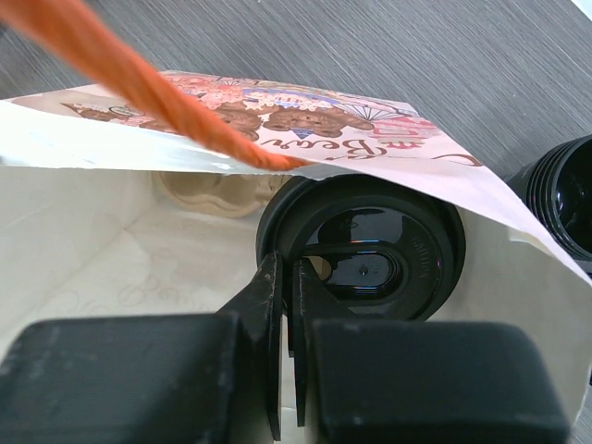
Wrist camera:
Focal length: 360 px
### How far are the takeout coffee at pixel [370, 250] and the tan pulp tray at pixel [199, 190] from each other?
Options: 21.6 cm | 14.3 cm
21.6 cm

### How far are the spot at [207, 244] and the spot at [430, 113] from each other?
Options: 37.2 cm | 25.1 cm
25.1 cm

### How far are the spot at [328, 281] and the spot at [412, 289] from each other?
Options: 5.2 cm | 3.4 cm
3.4 cm

### How far are the spot at [154, 21] and the spot at [449, 226] from each other?
Options: 77.0 cm | 8.5 cm | 37.0 cm | 17.8 cm
37.0 cm

### depth of the spot at [412, 289]
Options: 7.1 cm | 3.5 cm | 14.6 cm
14.6 cm

